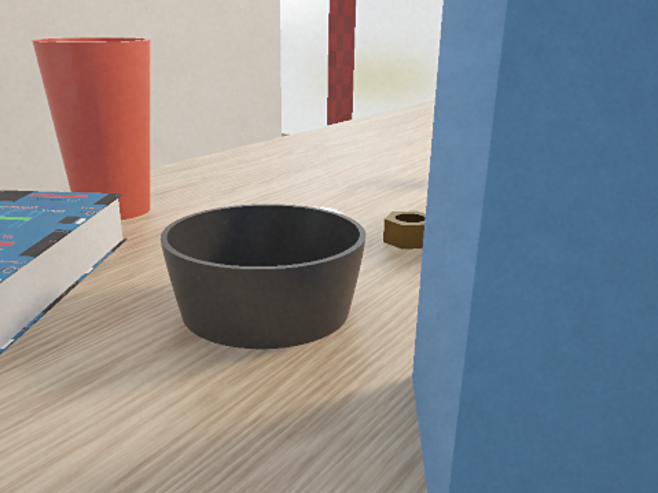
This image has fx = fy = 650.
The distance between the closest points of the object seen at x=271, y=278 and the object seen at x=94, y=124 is 11 cm.
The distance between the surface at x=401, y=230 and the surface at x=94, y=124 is 18 cm.
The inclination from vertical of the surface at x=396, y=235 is 0 deg.
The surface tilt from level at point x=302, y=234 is 81 deg.
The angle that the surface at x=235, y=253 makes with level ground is 79 deg.
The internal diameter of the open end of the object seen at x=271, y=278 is 8 cm.
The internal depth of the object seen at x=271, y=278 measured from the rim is 3 cm.
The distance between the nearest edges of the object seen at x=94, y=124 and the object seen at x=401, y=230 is 15 cm.
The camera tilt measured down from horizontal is 20 deg.
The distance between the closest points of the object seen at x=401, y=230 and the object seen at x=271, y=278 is 6 cm.
